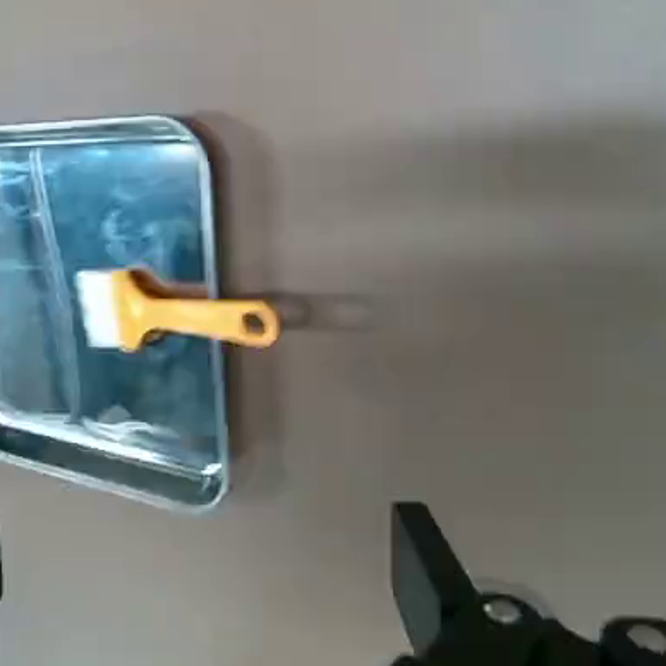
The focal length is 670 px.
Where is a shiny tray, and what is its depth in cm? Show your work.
Location: (14, 376)
Edge pixels: (29, 123), (52, 473)
Apparent span = √((52 − 29)² + (473 − 123)²) = 351 px
Real span ≈ 20.6 cm
Depth = focal length × real span / apparent span = 670 × 20.6 / 351 = 39.3 cm
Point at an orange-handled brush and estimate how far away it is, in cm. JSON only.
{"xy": [175, 316], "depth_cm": 32.7}
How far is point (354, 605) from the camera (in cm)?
34.1
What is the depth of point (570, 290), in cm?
25.7
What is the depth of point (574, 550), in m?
0.279
